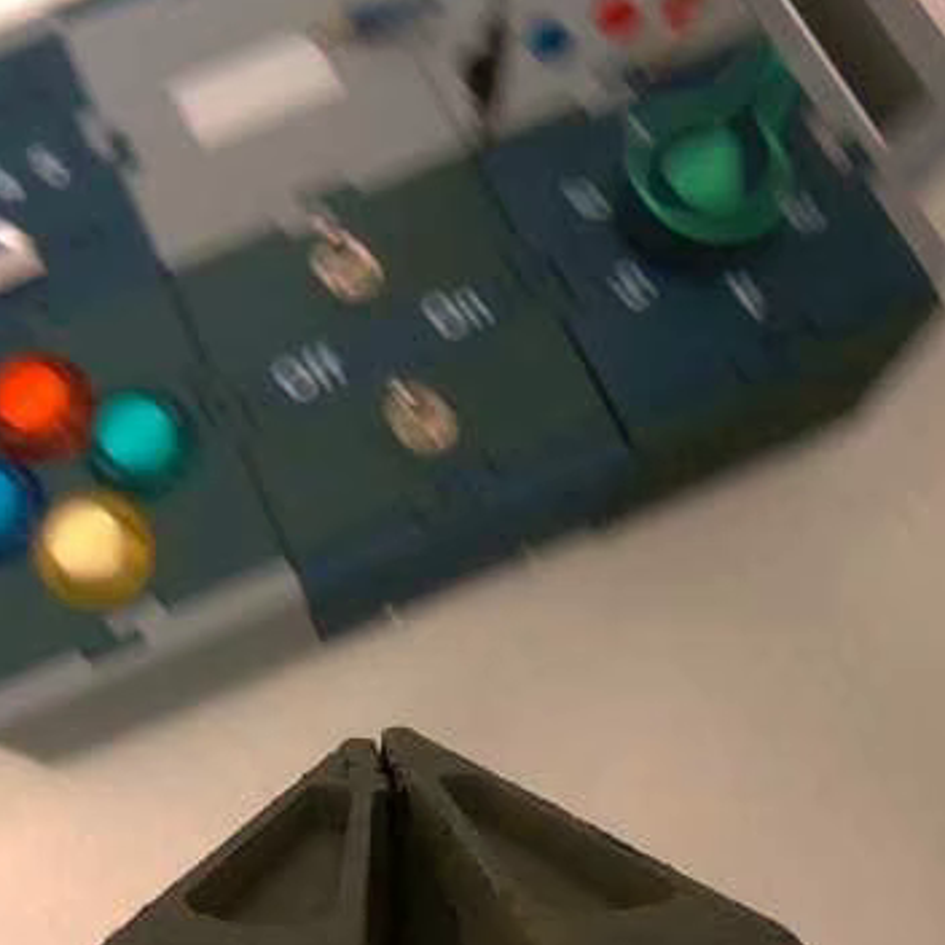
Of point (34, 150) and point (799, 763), point (34, 150) is higher.
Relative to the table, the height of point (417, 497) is 8.6 centimeters.
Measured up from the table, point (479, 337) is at 8.6 centimeters.
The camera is 39.4 centimeters above the table.
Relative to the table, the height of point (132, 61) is 8.5 centimeters.
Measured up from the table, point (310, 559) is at 8.6 centimeters.
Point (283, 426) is 8.6 centimeters above the table.
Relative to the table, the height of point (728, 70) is 8.6 centimeters.
